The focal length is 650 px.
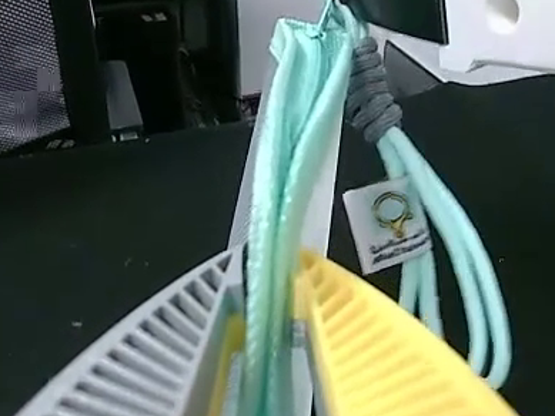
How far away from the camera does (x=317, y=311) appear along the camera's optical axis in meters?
0.108

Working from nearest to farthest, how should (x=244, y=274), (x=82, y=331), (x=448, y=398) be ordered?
(x=448, y=398), (x=244, y=274), (x=82, y=331)

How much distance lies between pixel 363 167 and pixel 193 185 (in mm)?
129

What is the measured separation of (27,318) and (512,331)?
269mm

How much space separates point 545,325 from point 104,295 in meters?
0.251

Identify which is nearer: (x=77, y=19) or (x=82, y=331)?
(x=82, y=331)

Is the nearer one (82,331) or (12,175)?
(82,331)

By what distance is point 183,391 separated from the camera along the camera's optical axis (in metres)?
0.092

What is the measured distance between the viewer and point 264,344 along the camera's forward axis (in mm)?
116

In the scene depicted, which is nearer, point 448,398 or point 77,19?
point 448,398

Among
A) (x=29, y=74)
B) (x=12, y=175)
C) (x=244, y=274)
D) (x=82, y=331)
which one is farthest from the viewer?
(x=29, y=74)

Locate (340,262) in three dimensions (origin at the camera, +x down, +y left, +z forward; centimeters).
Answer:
(3.5, -4.0, 41.3)

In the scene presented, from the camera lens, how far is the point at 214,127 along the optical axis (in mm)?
532

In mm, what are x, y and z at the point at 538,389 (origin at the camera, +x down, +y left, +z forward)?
(91, -132, 335)

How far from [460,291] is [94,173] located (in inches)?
10.68

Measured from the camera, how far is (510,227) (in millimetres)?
433

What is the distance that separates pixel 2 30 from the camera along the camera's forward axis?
0.603 metres

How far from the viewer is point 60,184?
472 mm

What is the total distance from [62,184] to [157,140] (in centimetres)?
8.2

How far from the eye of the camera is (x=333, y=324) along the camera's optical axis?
104mm

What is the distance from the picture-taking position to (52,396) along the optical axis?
90 millimetres

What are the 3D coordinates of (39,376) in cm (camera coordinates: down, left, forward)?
(8.5, 12.0, 34.1)

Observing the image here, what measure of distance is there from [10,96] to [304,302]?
0.618m
